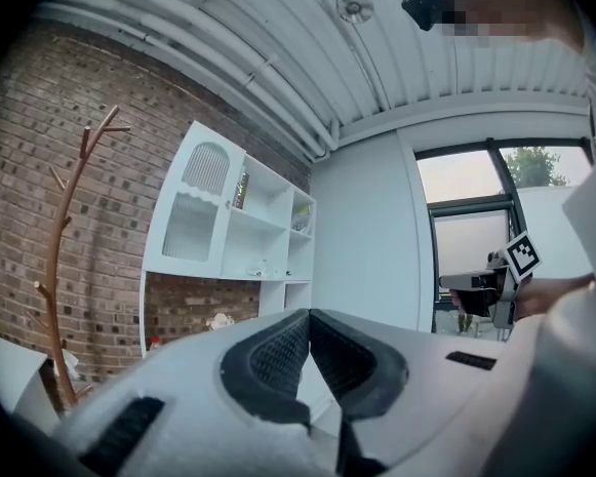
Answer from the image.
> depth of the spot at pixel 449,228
103.1 centimeters
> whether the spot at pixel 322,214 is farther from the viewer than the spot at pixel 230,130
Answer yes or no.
Yes
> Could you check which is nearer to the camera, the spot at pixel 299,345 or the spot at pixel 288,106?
The spot at pixel 299,345
